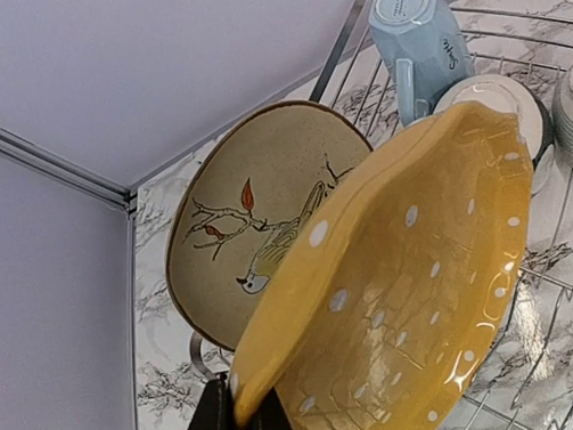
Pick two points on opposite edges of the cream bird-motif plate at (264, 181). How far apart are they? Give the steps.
Actual span ≈ 17.1 cm
Edge pixels: (180, 311), (322, 106)
Span in the image = sqrt((322 - 180)^2 + (311 - 106)^2) = 249 px
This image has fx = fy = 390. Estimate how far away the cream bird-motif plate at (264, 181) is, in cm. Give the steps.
Distance from the camera = focal length * actual span / span in the image = 390 * 17.1 / 249 = 26.8 cm
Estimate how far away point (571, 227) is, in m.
0.236
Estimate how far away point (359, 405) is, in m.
0.142
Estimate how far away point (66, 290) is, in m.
0.554
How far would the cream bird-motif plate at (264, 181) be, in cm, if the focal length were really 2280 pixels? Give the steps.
Distance from the camera = focal length * actual span / span in the image = 2280 * 17.1 / 249 = 156.6 cm
